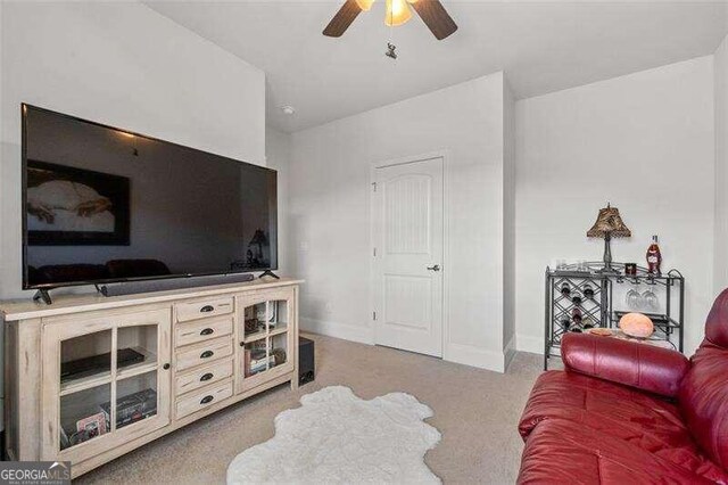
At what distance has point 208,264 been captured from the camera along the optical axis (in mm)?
2201

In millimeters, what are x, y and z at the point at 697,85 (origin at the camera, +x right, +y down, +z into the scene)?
(2758, -1292, 2775)

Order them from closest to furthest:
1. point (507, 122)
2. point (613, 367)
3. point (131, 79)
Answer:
point (613, 367), point (131, 79), point (507, 122)

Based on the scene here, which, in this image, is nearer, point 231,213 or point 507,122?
point 231,213

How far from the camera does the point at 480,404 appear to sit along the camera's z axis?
2.33 m

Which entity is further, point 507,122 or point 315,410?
point 507,122

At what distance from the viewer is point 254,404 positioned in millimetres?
2314

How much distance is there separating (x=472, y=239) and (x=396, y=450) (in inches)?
76.4

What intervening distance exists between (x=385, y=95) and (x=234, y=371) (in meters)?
2.83

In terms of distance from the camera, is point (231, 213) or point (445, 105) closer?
point (231, 213)

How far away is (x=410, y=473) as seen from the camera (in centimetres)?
162

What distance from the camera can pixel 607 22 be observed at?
2.28 m

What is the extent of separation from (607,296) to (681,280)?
0.52 metres

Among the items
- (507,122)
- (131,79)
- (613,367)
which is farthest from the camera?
(507,122)

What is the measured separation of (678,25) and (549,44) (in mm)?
806

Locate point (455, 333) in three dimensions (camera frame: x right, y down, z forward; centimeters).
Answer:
(87, 86, 321)

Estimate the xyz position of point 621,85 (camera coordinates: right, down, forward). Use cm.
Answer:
(233, -142, 304)

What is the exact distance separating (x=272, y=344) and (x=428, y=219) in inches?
74.1

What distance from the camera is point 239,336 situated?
2.15 m

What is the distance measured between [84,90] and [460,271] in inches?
119

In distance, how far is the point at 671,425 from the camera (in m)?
1.27

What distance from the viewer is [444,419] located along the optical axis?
2123 millimetres

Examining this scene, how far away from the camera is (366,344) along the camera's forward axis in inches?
147
